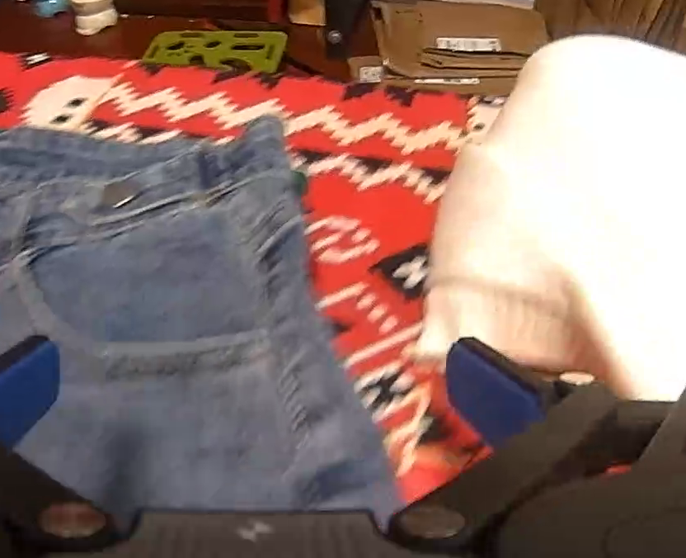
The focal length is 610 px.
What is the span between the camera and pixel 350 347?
23.8 centimetres

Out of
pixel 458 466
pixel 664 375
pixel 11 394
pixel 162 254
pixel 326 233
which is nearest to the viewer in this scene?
pixel 11 394

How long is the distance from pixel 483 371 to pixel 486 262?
0.10 m

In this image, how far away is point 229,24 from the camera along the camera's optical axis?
1.33 metres

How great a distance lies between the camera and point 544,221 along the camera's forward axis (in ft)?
0.66

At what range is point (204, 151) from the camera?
0.28m

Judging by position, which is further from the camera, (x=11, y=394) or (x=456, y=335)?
(x=456, y=335)

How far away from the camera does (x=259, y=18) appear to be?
4.322 feet

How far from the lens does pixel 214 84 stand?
354 mm

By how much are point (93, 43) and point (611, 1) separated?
122.5 centimetres

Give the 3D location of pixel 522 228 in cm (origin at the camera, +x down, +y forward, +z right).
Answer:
(-1.6, 20.5, 6.2)

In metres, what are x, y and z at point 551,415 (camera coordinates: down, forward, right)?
(0.020, 0.084, 0.030)

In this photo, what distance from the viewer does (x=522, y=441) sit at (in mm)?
78

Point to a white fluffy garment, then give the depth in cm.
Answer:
[671, 249], 18.6 cm

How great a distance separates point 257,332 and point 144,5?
145.7cm

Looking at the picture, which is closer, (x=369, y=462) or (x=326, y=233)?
(x=369, y=462)

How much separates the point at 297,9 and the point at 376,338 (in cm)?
122.3

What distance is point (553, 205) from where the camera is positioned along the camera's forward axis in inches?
7.95
